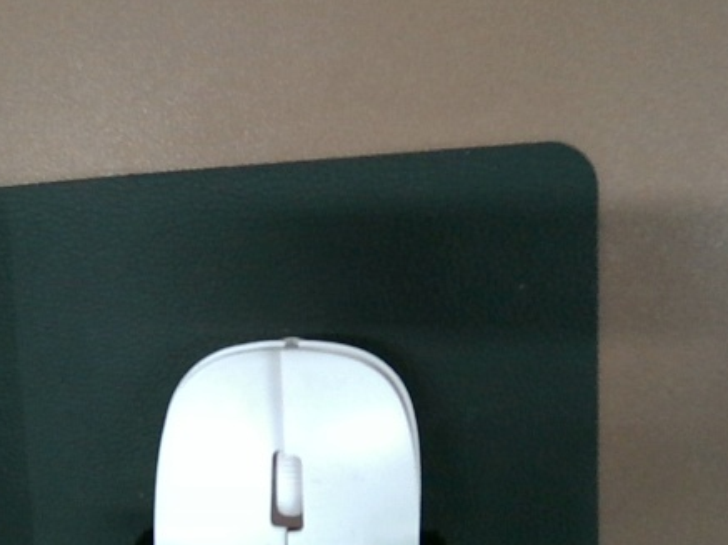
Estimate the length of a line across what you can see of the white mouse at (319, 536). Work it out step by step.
Actual size ≈ 5.9 cm
Endpoints: (155, 536), (418, 536)
Size in pixels = 418 − 155 = 263 px
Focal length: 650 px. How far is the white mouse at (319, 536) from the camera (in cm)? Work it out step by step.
Depth = focal length × actual size / size in pixels = 650 × 5.9 / 263 = 14.6 cm
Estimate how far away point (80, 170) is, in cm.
15.0
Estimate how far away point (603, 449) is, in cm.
15.9
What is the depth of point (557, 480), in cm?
15.9
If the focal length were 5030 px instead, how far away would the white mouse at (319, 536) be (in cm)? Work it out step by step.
Depth = focal length × actual size / size in pixels = 5030 × 5.9 / 263 = 112.8 cm
